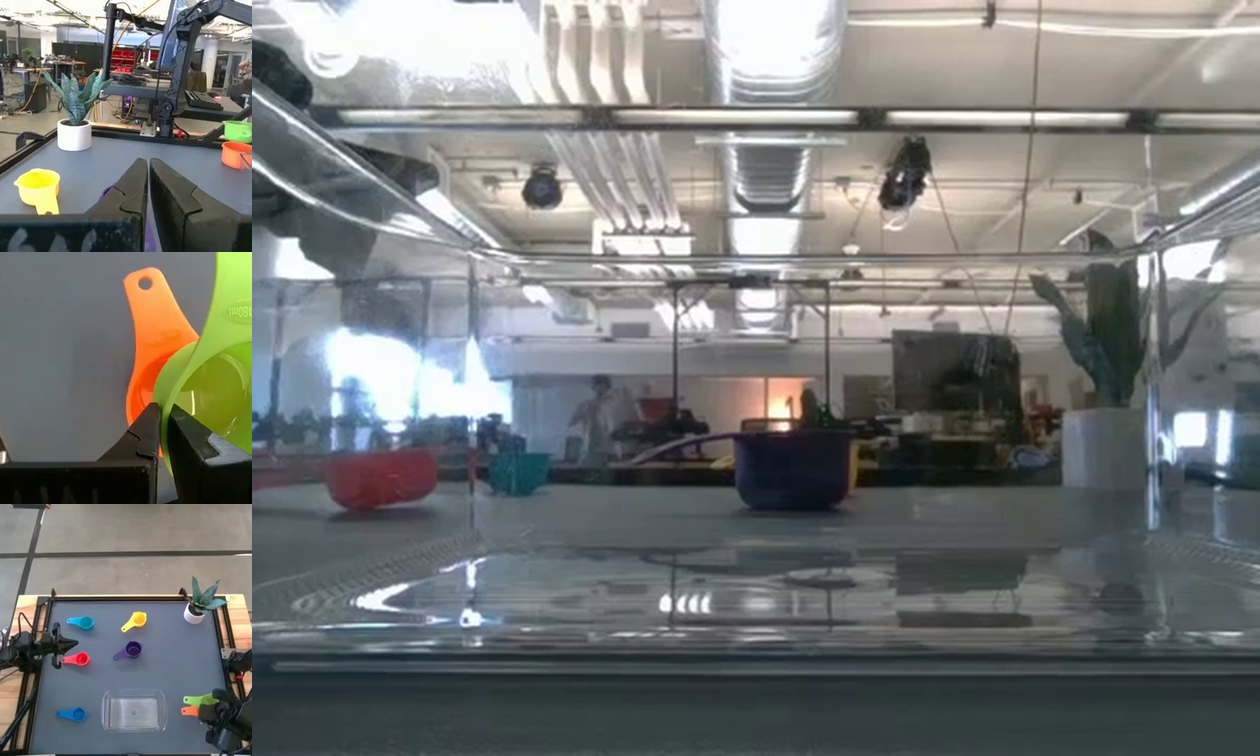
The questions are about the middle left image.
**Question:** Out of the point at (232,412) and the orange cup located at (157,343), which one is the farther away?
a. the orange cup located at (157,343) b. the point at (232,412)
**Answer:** a.

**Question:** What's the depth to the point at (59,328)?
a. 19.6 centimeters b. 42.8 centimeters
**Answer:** a.

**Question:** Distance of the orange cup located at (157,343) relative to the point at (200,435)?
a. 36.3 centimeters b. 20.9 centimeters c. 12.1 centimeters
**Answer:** c.

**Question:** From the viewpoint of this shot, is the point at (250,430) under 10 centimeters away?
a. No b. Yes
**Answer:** a.

